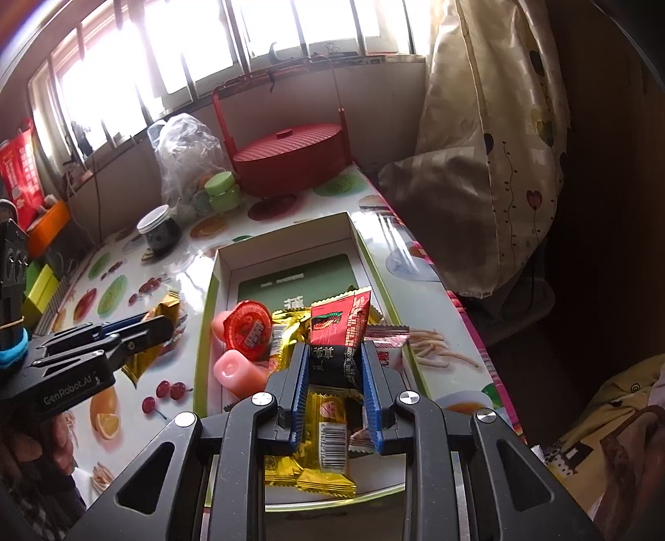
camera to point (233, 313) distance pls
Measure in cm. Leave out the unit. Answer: 17.6
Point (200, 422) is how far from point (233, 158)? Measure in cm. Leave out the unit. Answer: 46.5
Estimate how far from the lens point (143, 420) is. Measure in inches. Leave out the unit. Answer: 6.6
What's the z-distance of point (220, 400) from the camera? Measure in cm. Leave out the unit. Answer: 17.4
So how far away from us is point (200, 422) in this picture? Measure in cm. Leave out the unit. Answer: 6.5
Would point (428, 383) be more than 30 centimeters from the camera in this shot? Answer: no
